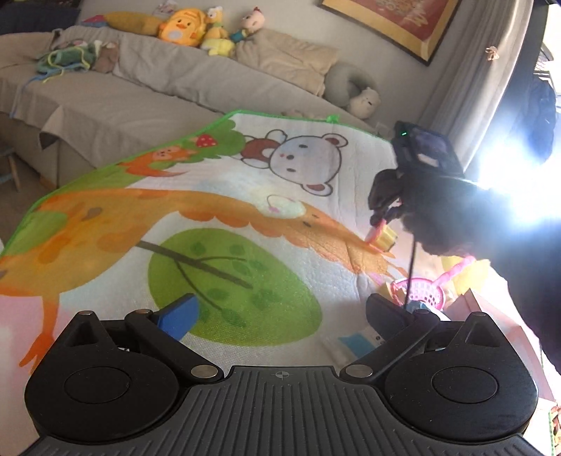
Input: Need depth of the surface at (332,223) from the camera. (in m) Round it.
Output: 0.45
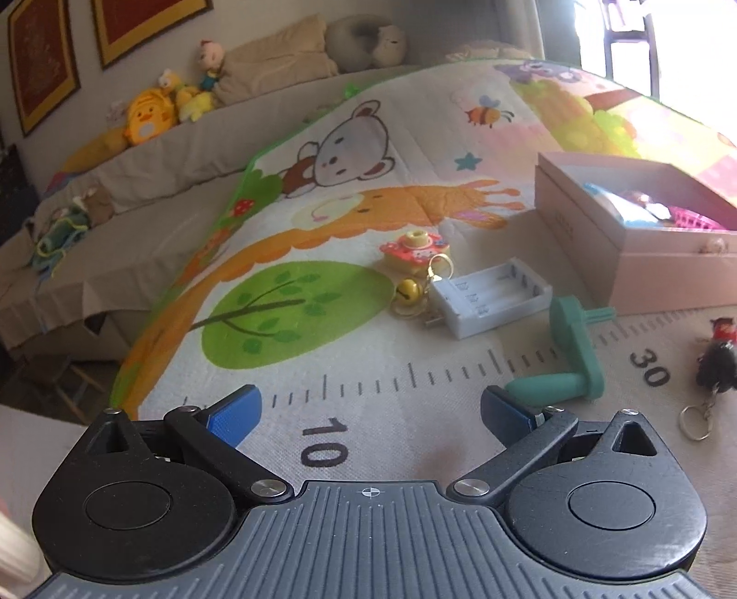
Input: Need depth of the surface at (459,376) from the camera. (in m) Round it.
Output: 0.19
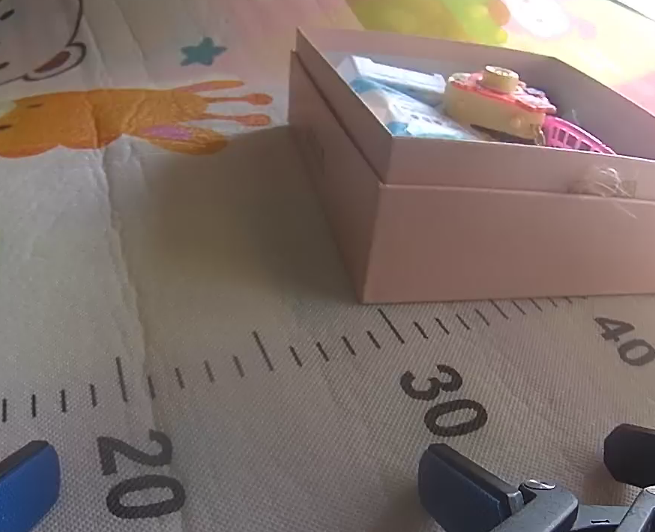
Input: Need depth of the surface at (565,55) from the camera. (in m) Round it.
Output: 0.49
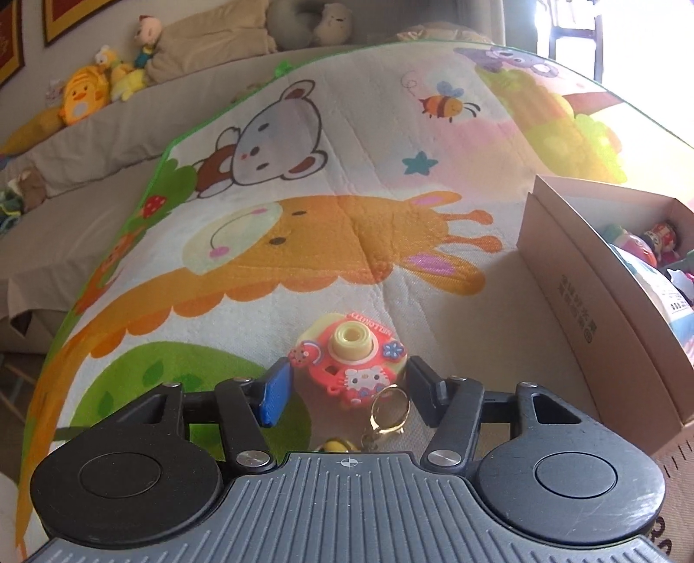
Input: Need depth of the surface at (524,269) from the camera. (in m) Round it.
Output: 0.22
